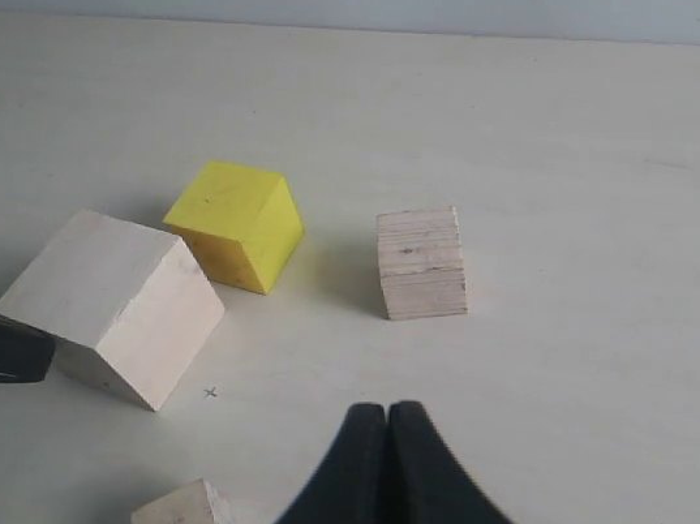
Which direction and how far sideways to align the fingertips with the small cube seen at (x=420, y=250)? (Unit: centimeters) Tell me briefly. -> 3 cm to the right or so.
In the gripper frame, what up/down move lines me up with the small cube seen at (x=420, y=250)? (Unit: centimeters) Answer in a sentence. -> It's 5 cm down in the gripper's frame.
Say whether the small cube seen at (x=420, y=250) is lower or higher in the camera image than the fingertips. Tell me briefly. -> In the camera image, the small cube seen at (x=420, y=250) appears higher than the fingertips.
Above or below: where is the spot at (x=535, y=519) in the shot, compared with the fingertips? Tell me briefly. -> The spot at (x=535, y=519) appears below the fingertips in the shot.
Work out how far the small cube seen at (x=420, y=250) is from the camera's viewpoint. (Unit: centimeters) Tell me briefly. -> Maybe 38 cm.
